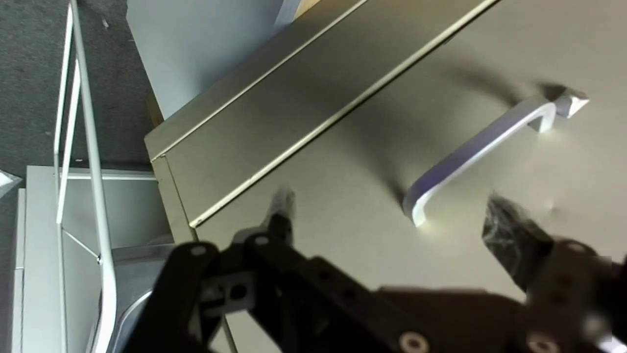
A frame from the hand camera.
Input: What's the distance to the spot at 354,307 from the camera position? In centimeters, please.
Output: 8.0 cm
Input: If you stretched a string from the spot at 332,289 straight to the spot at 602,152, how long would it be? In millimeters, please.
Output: 187 mm
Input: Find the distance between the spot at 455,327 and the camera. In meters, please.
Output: 0.083 m
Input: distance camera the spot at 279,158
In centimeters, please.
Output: 26.6 cm
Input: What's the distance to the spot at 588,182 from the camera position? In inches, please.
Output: 7.4 in
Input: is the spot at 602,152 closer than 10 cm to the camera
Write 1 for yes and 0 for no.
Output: 0
